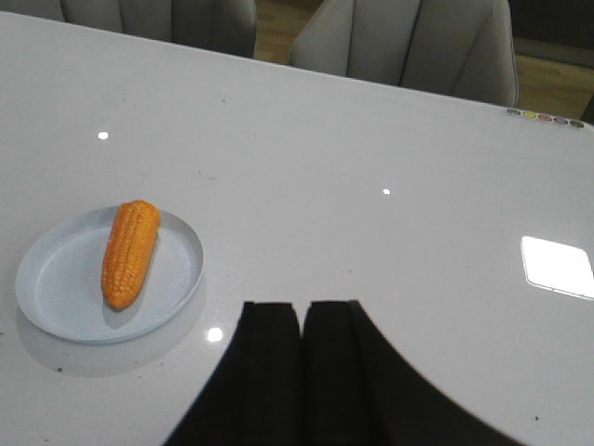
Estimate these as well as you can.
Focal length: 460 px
From this photo, how wide is the bumpy corn? Answer in millimetres. 44mm
